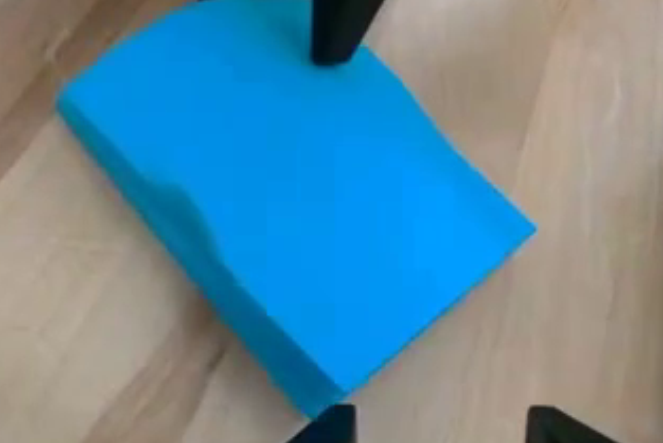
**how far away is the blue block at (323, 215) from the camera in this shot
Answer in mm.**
123

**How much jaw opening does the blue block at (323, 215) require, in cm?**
7.5

